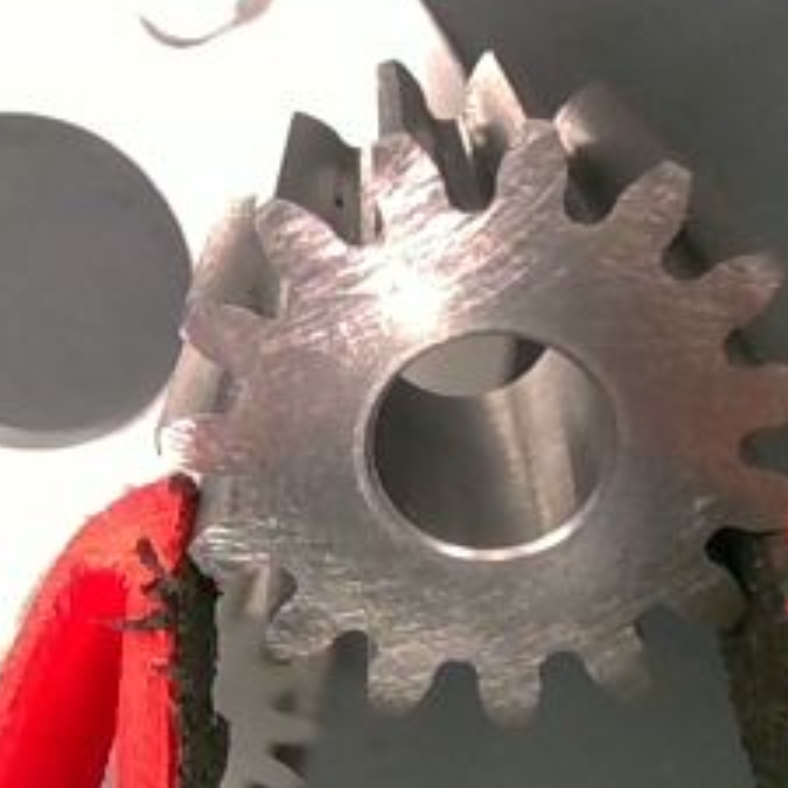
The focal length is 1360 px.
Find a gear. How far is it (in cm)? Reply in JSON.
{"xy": [464, 404], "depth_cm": 9.7}
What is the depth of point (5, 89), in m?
0.183
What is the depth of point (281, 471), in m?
0.084
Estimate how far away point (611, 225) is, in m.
0.080
